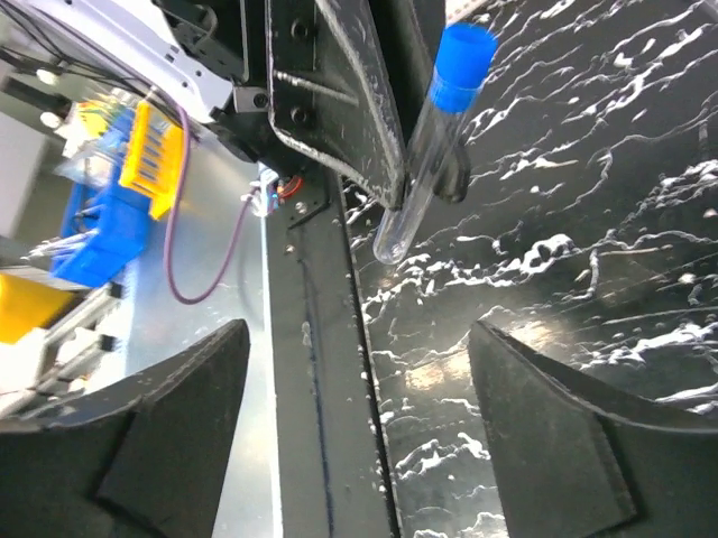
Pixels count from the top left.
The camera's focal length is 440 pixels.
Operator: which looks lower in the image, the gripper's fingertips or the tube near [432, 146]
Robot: the gripper's fingertips
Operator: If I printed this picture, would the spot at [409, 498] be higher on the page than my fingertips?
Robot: no
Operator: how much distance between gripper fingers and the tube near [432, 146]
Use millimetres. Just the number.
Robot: 66
